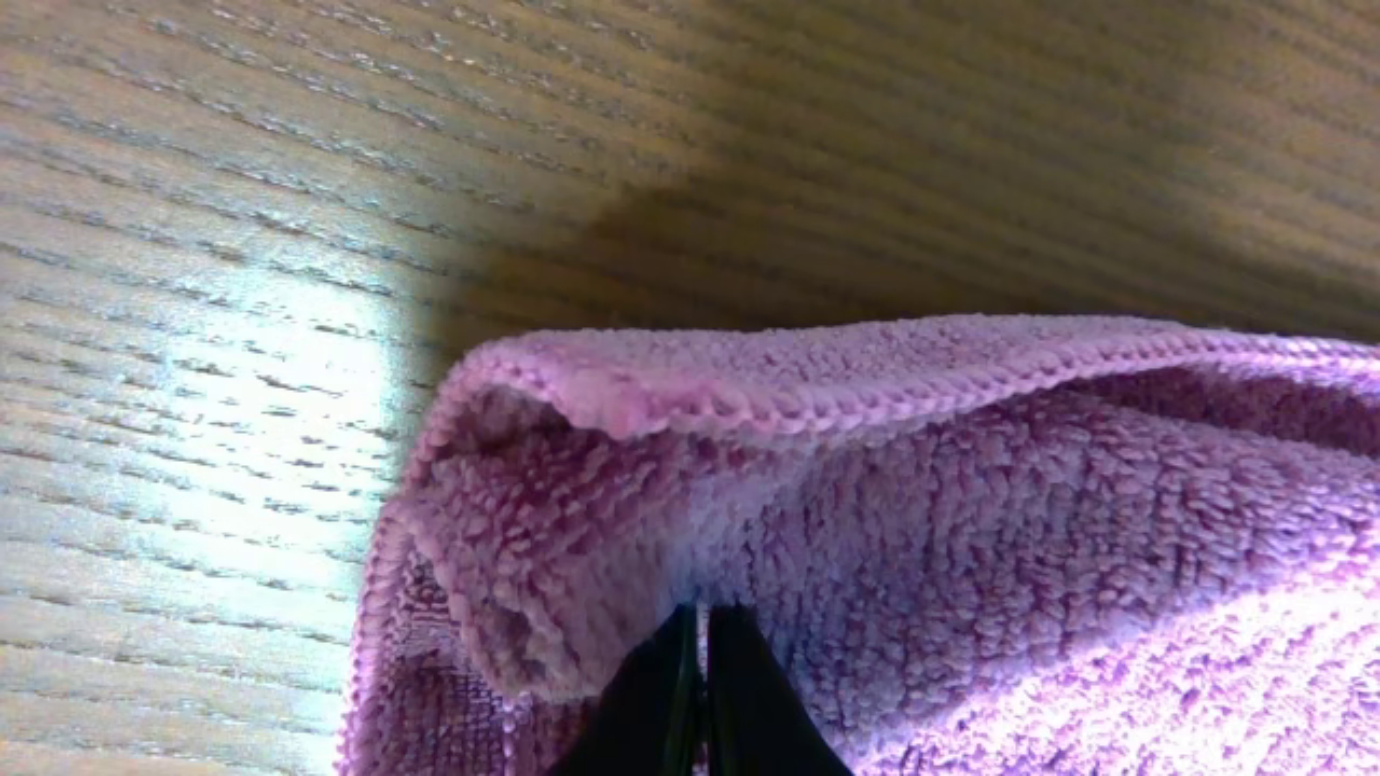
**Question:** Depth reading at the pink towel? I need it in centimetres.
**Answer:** Its depth is about 9.9 cm.

